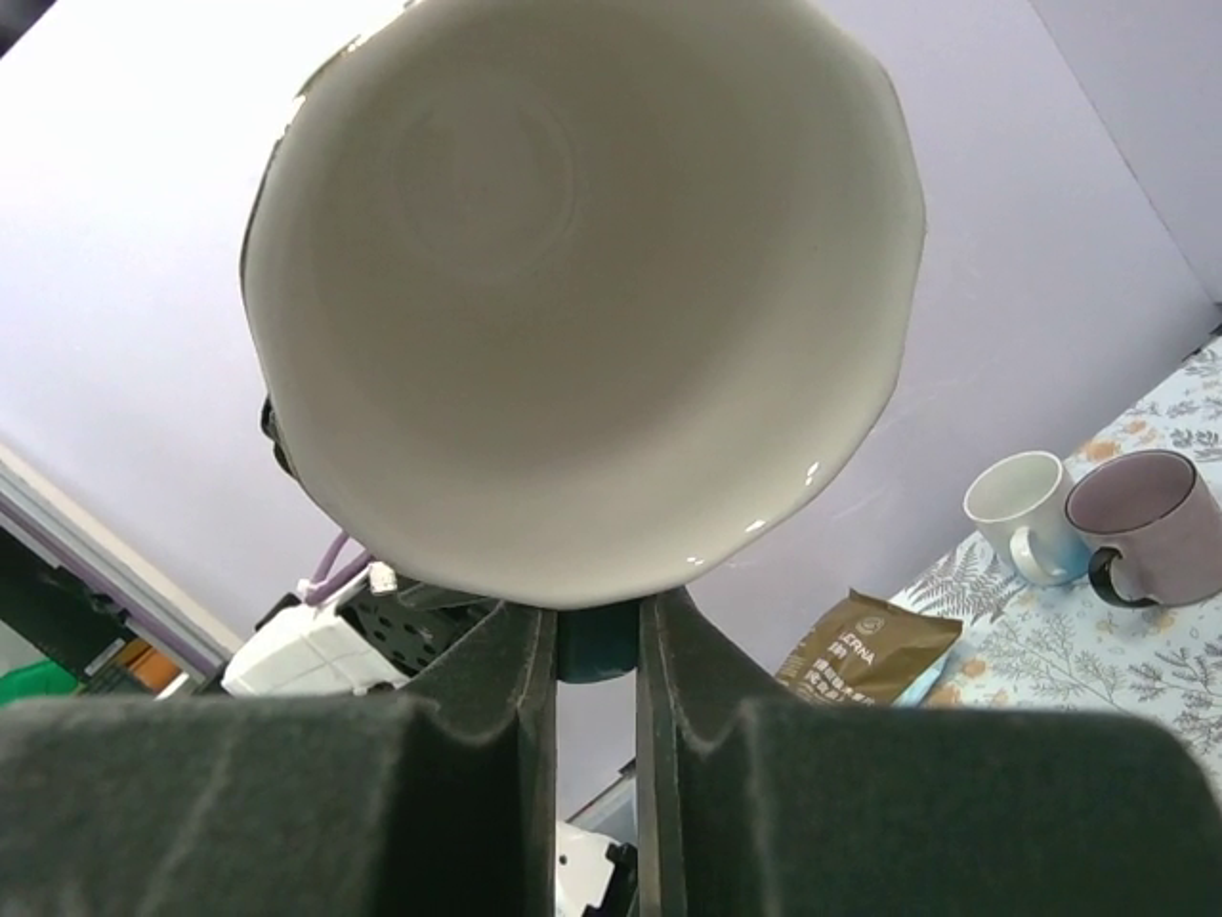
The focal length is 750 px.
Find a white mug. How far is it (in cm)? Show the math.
Position in the image: (1016, 497)
Edge pixels: (1009, 457), (1039, 586)
Apparent span = √((1039 - 1009)² + (586 - 457)²) = 132 px
Physical span ≈ 11.8 cm
Distance from the camera = focal length · physical span / apparent span = 750 · 11.8 / 132 = 67.0 cm
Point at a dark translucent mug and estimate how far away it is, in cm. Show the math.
Position in the image: (1148, 516)
Edge pixels: (1143, 451), (1143, 606)
Apparent span = 606 - 451 = 155 px
Physical span ≈ 11.9 cm
Distance from the camera = focal length · physical span / apparent span = 750 · 11.9 / 155 = 57.6 cm
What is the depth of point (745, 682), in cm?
8.3
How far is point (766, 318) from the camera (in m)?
0.112
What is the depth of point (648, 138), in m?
0.101
